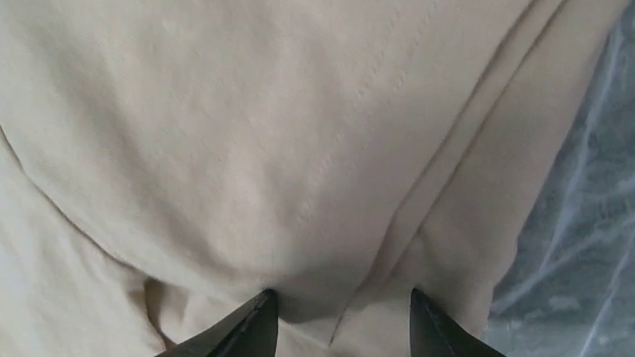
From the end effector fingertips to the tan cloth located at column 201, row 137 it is 66 millimetres.
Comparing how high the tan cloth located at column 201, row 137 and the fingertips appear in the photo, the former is higher.
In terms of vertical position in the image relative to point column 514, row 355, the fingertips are further up.
